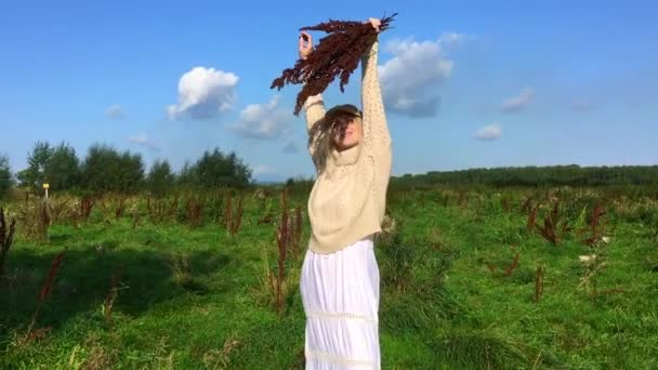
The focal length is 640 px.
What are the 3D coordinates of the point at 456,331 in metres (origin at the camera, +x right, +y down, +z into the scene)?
(0.98, 1.13, 4.97)

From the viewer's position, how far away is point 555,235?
28.2ft

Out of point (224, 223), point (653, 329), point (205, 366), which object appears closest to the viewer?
point (205, 366)

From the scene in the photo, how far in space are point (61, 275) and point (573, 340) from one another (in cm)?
477

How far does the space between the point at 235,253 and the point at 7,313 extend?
3.45m

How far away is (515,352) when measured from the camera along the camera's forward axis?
452cm

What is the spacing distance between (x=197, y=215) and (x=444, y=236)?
397cm

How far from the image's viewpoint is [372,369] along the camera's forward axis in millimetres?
2812

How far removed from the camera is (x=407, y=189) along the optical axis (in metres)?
15.9

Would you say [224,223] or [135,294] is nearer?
[135,294]

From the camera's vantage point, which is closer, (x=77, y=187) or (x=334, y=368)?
(x=334, y=368)

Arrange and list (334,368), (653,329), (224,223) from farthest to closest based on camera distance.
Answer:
(224,223)
(653,329)
(334,368)

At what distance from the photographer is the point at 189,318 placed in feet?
17.8

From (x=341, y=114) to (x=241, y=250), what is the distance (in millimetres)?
5418

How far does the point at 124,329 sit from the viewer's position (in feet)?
16.4

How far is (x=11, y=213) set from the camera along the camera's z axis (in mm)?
10555

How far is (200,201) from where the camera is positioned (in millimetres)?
11039

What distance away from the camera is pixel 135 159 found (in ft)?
90.4

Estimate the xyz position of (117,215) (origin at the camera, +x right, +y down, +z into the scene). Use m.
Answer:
(-3.65, 0.53, 11.12)

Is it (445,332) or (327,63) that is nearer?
(327,63)

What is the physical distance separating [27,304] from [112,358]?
115 centimetres

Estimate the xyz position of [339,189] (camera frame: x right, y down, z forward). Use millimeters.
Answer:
(47, 22, 2965)

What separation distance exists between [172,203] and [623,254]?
6.98 meters
